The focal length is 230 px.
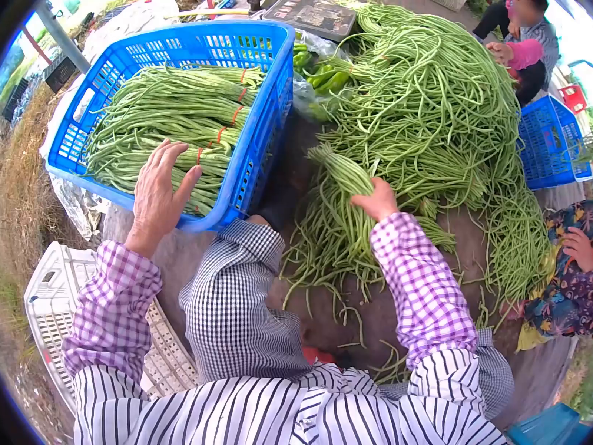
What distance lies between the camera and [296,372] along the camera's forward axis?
0.319 metres

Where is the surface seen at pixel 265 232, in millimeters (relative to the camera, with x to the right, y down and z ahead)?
(-46, 15, 330)

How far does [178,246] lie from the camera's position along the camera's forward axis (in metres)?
0.603

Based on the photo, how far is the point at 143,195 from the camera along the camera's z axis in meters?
0.246

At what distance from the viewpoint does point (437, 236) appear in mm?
570

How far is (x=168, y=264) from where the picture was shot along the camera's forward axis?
58.7cm

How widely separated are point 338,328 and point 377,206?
1.263 ft

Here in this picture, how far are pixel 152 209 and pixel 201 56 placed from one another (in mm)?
443

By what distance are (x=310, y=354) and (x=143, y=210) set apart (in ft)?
1.733

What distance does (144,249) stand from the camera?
24.7 cm

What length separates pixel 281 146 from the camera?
546mm

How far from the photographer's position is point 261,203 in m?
0.519

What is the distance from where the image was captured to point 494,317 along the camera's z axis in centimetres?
67.4

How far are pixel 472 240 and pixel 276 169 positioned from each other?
2.318 feet

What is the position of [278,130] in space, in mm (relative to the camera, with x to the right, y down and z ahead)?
(-44, -216, 505)

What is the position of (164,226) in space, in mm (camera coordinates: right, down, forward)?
(-169, 5, 255)
